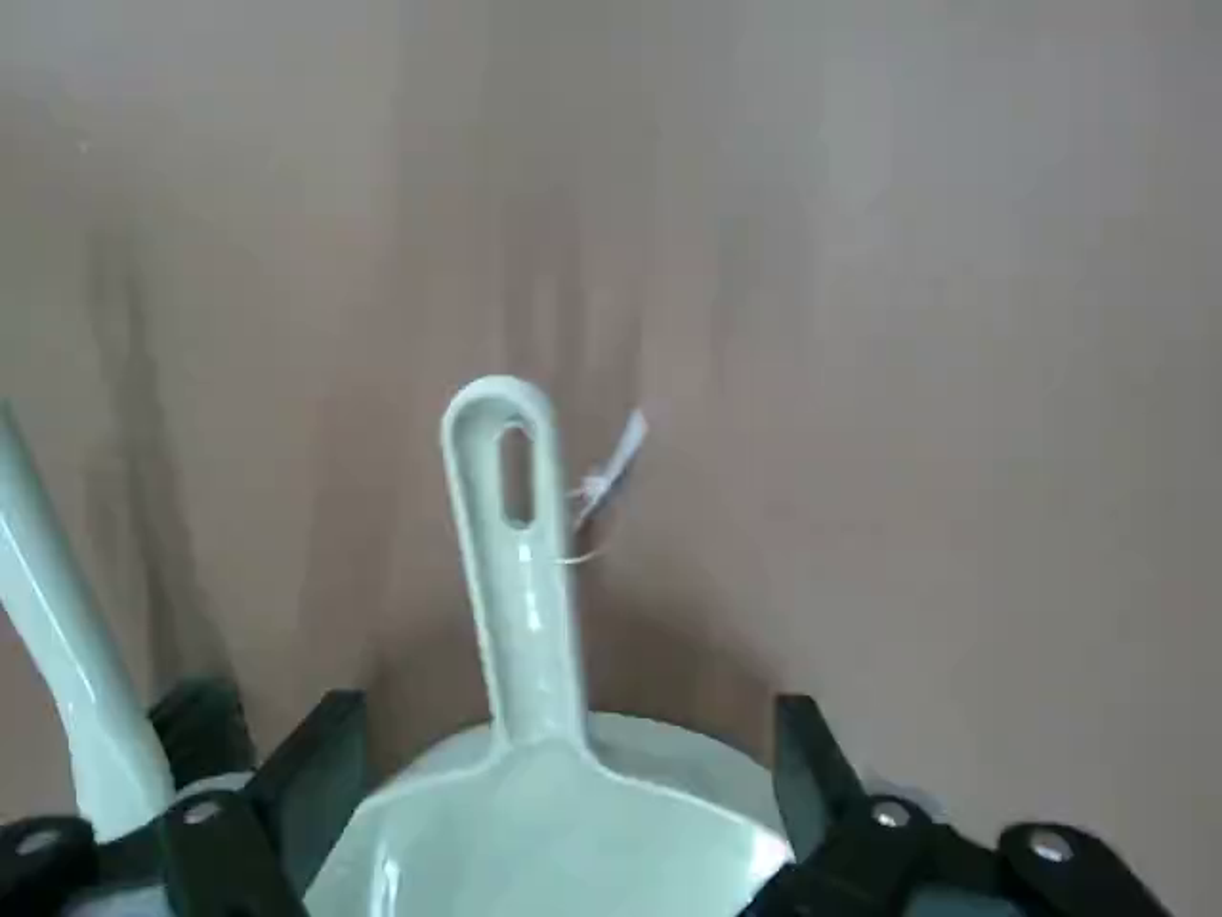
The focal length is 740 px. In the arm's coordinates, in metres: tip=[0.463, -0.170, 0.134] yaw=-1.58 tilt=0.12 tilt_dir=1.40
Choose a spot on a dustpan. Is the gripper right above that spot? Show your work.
Dustpan: pixel (545, 843)
Where the gripper would land: (640, 561)
Error right in the image ≈ -0.032 m
Error up in the image ≈ -0.102 m
Image right, in the arm's axes = (cos(yaw), sin(yaw)) = (cos(-1.58), sin(-1.58)) = (-0.009, -1.000)
Image up, in the arm's axes = (-sin(yaw), cos(yaw)) = (1.000, -0.009)
Move = error right × image right + error up × image up = -0.032 × (-0.009, -1.000) + (-0.102) × (1.000, -0.009) = (-0.102, 0.033) m
New position = tip + move = (0.463, -0.170) + (-0.102, 0.033) = (0.361, -0.137) m
Distance to move = √((-0.102)² + 0.033²) = 0.107 m
Lined up (within 0.02 m)? 0.107 ≥ 0.02, so no
